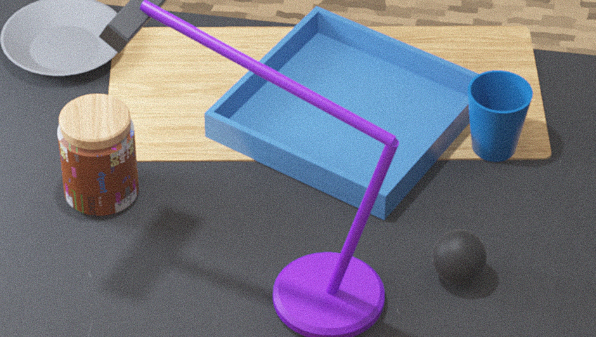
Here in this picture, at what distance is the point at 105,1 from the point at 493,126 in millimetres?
1689

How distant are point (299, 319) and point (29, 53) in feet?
1.749

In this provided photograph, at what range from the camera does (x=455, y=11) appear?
11.429 ft

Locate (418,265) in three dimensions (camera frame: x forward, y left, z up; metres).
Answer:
(1.873, -0.127, -0.102)

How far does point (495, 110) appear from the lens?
1.923 metres

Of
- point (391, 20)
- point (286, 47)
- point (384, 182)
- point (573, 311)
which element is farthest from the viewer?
point (391, 20)

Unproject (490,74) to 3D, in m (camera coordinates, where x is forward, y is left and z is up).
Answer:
(1.969, -0.212, 0.104)

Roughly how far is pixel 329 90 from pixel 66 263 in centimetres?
38.9

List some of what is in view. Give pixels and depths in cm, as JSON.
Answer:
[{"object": "cup", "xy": [497, 113], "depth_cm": 192.1}, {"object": "plate", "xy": [58, 36], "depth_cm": 213.2}]

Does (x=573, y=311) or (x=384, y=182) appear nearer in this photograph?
(x=573, y=311)

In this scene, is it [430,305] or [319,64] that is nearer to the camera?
[430,305]

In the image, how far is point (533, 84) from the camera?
2.080 meters

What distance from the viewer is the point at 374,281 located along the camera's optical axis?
1831mm

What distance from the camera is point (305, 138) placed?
2.004m

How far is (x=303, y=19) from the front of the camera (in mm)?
2106

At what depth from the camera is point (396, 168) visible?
77.58 inches

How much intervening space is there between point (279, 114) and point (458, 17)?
1.493 m

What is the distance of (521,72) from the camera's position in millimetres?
2095
